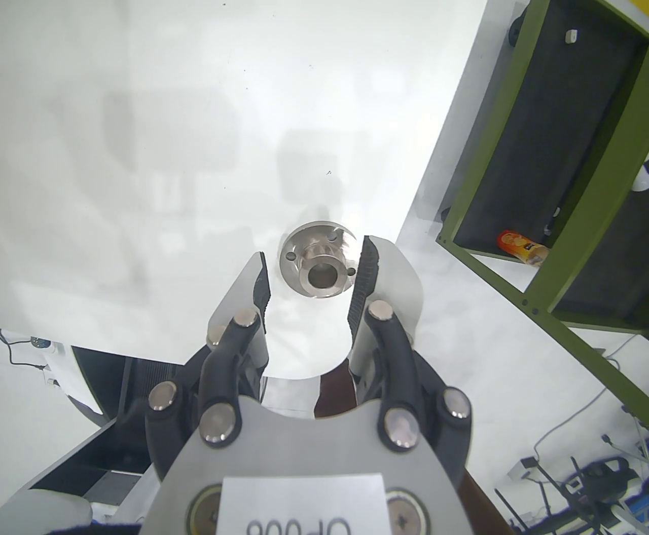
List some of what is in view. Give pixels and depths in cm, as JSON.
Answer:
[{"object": "metal flange", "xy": [320, 274], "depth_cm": 15.0}, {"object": "green-framed rack", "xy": [477, 166], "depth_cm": 60.9}]

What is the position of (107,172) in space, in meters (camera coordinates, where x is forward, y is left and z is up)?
(0.138, 0.124, 0.051)

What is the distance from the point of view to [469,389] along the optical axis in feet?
4.07

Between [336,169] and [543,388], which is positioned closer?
[336,169]

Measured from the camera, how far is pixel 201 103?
0.12 meters

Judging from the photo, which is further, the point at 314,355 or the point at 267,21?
the point at 314,355

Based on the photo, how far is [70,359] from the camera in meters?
0.55

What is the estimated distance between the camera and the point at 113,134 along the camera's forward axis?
0.423ft

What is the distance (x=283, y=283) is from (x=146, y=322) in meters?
0.12

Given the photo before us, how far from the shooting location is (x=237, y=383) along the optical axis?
67 millimetres

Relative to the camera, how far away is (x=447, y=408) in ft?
0.21

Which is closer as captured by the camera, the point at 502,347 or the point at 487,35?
the point at 487,35

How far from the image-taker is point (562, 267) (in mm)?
375

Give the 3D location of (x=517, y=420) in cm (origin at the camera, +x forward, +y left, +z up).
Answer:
(143.8, -129.2, -104.3)

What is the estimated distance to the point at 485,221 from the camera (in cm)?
68.1

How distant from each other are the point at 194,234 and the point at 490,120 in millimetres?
738

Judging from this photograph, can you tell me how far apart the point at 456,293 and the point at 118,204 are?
3.524 feet

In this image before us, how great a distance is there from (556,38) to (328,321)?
84.0 centimetres
